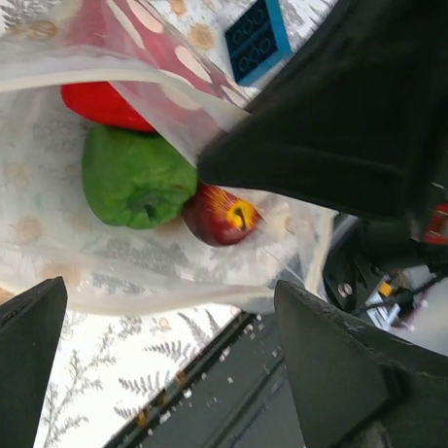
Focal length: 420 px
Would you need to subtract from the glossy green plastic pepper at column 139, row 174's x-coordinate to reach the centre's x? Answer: no
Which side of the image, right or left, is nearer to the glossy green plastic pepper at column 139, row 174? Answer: left
